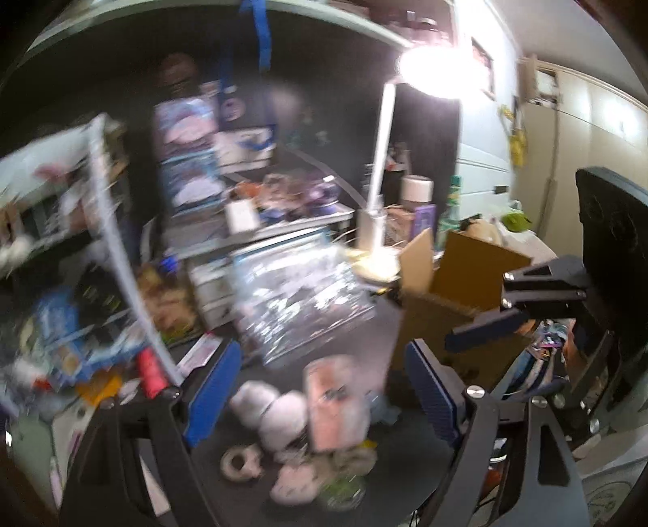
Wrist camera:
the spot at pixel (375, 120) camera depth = 62 cm.
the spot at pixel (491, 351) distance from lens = 21 cm.
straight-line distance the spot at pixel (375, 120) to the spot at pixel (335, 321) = 59 cm.
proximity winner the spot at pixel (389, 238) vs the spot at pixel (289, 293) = The spot at pixel (289, 293).
